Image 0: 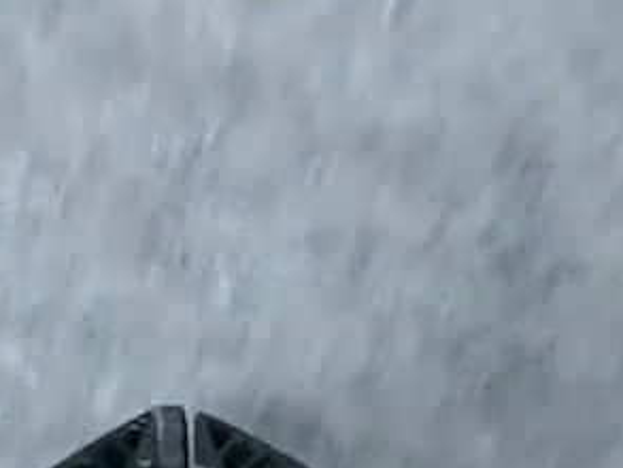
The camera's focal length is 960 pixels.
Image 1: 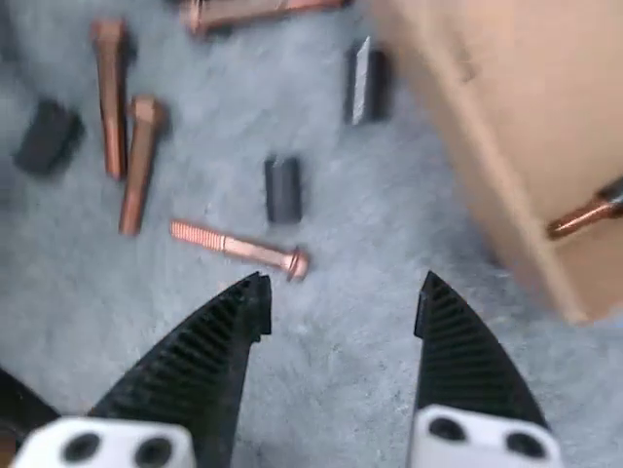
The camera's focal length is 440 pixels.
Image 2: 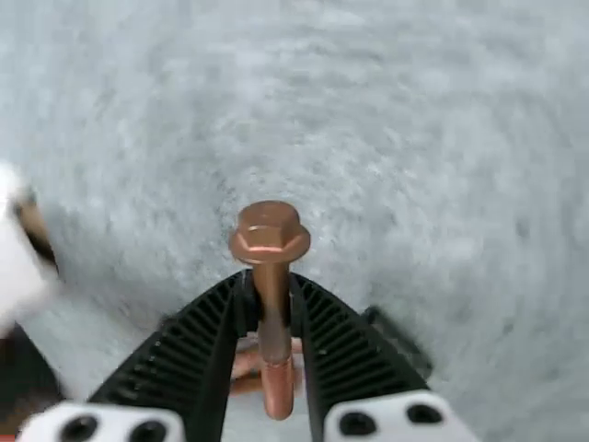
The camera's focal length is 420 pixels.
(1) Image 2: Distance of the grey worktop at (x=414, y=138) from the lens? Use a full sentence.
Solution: The estimated depth of the grey worktop at (x=414, y=138) from the camera is 0.132 m.
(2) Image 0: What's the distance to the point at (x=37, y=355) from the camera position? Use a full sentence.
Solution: The photo places the point at (x=37, y=355) at a depth of 0.147 m.
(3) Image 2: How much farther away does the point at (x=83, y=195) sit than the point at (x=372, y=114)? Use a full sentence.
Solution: The point at (x=83, y=195) sits deeper in the scene than the point at (x=372, y=114), by 0.054 m.
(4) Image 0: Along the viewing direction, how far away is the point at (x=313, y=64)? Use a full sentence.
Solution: The point at (x=313, y=64) appears at a camera distance of 0.177 m.
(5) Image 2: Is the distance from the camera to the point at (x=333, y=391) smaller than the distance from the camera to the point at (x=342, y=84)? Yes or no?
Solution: yes
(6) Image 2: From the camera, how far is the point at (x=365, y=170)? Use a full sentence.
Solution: The point at (x=365, y=170) lies at roughly 0.141 m from the camera.
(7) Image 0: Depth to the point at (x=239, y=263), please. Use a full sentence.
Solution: The distance from the camera to the point at (x=239, y=263) is 0.162 m.
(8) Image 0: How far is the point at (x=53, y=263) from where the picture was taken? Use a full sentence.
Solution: The distance between the lens and the point at (x=53, y=263) is 0.153 m.
